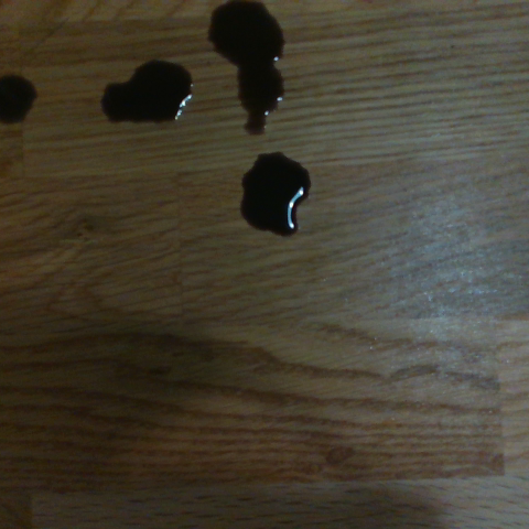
> What's the physical length of the spill at <158, 93>?
1.2 inches
> Can you estimate how wide the spill at <158, 93> actually is?
0.8 inches
> So how far away from us is the spill at <158, 93> in this picture?
9.1 inches
